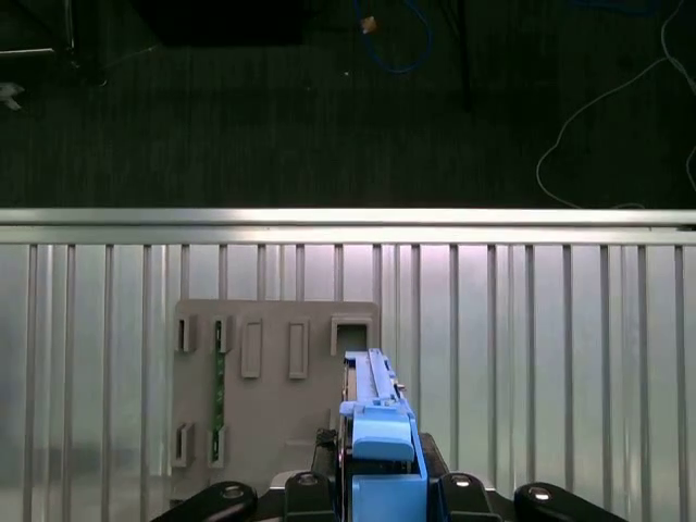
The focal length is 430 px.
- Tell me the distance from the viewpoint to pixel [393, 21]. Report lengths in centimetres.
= 129.7
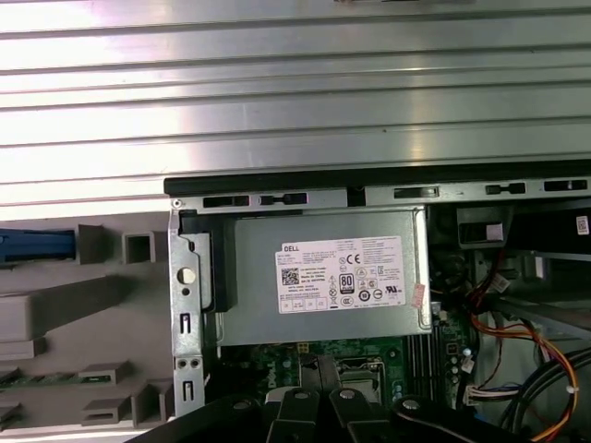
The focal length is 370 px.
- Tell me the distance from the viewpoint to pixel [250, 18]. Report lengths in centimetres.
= 38.8
